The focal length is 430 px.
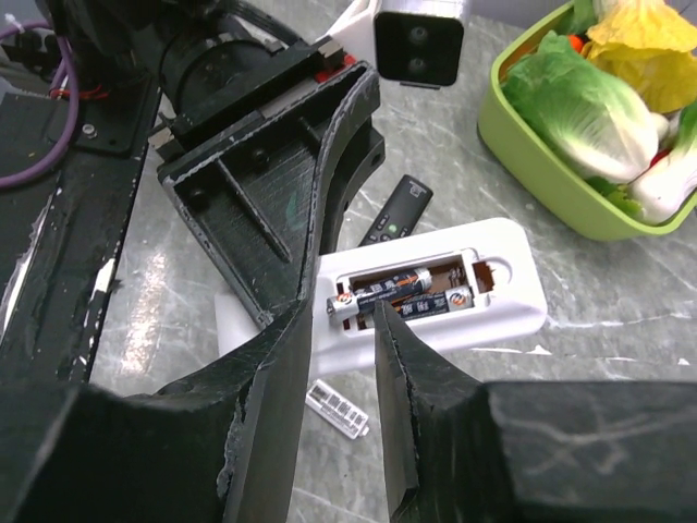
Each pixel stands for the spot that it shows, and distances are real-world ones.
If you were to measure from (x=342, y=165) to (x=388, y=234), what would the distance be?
0.226 metres

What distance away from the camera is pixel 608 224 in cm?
46.7

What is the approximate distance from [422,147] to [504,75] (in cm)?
12.3

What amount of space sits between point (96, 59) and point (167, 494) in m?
0.451

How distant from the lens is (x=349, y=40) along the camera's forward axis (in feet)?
0.629

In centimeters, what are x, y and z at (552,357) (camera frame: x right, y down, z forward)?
(20.7, 10.4, 45.0)

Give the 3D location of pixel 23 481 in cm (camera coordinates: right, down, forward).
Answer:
(-2.3, 1.5, 2.9)

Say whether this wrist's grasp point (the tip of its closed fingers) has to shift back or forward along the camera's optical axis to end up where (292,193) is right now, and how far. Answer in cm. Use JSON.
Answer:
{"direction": "forward", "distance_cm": 2.8}

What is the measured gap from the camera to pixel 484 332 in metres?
0.166

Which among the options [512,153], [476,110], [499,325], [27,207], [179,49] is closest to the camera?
[499,325]

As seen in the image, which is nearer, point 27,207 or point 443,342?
point 443,342

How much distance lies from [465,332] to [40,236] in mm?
365

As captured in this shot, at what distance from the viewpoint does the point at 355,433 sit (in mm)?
368

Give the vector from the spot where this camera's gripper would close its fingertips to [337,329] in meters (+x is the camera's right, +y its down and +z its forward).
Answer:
(-0.002, 0.009, 0.016)

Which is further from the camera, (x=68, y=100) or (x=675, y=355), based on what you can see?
(x=675, y=355)

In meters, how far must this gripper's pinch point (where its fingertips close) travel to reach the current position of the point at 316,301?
0.022

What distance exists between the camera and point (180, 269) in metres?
0.381

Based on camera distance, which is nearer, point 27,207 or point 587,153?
point 27,207

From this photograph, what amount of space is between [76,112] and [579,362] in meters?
0.559

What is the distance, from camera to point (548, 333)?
460mm

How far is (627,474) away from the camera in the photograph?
2.9 cm

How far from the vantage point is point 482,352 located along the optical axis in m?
0.431

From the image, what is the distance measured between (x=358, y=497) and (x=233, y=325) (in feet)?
0.829

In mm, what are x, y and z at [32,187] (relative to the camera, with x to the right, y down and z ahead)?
(-283, -62, 369)

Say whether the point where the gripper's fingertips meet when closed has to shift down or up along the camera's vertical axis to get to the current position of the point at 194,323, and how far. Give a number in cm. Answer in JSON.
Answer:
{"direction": "down", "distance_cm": 3.7}

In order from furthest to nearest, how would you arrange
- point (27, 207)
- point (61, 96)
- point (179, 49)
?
point (61, 96)
point (27, 207)
point (179, 49)

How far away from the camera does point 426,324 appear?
0.533ft
